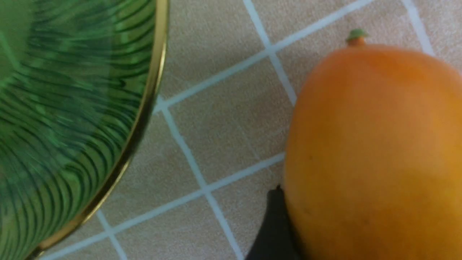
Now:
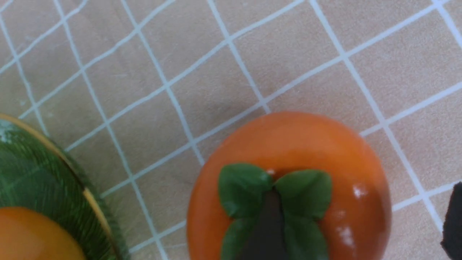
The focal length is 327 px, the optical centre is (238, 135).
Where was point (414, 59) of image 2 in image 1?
out of view
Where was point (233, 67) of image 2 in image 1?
out of view
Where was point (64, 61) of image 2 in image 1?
out of view
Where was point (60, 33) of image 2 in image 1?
out of view
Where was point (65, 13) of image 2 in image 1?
out of view
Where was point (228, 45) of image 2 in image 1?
out of view
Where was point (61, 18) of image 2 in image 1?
out of view
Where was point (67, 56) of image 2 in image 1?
out of view
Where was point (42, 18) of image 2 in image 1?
out of view
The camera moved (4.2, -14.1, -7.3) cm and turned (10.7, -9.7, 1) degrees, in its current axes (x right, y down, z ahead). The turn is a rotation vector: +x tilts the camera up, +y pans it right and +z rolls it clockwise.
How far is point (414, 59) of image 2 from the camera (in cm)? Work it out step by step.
Match in image 1: out of view, so can't triangulate
Depth ≈ 16.6 cm
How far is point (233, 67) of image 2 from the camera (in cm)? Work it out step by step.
Match in image 1: out of view, so can't triangulate
Depth ≈ 19.5 cm
